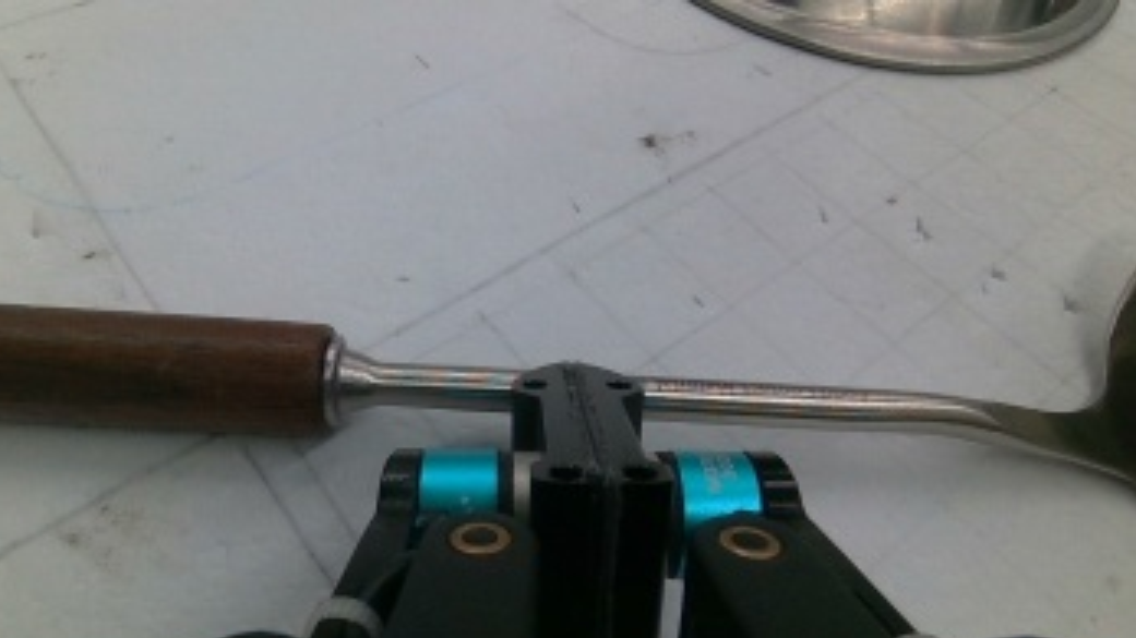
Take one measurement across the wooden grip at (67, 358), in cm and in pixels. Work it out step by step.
Real size ≈ 1.7 cm
Edges: (64, 425), (70, 314)
Size in the image = √((70 - 64)² + (425 - 314)²) = 111 px
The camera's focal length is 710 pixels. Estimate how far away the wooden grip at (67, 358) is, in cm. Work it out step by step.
Depth = focal length × real size / size in the image = 710 × 1.7 / 111 = 10.9 cm
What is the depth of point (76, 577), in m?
0.10
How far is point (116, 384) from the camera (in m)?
0.10
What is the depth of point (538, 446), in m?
0.09
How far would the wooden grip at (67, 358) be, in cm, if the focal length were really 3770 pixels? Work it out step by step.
Depth = focal length × real size / size in the image = 3770 × 1.7 / 111 = 57.7 cm
